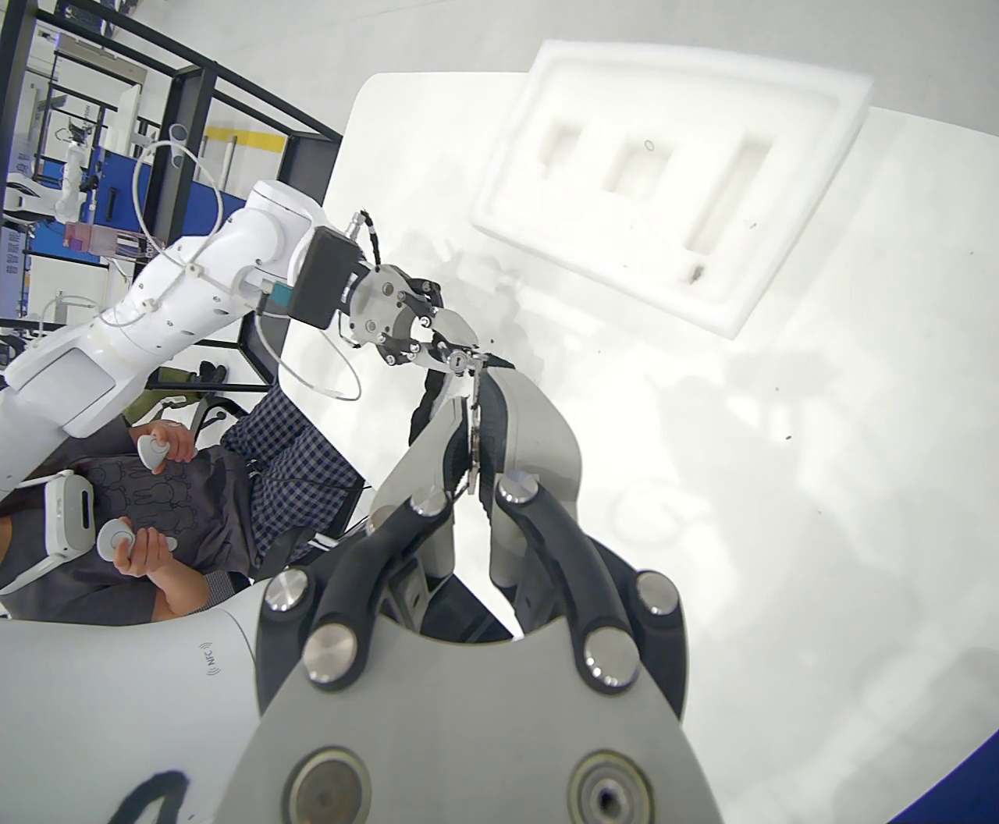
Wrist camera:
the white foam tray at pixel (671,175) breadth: 205 mm
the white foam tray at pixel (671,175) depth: 307 mm
